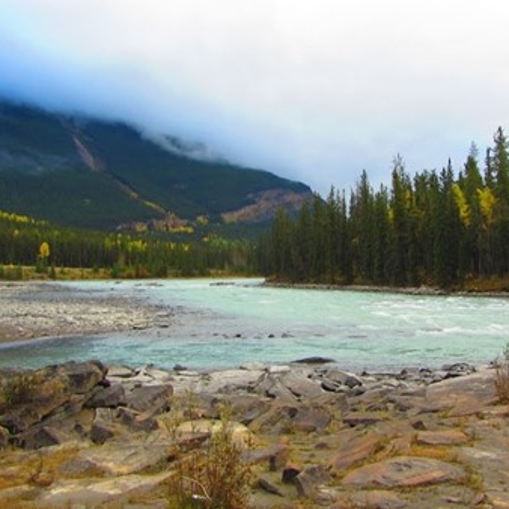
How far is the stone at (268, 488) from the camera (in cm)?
778.7
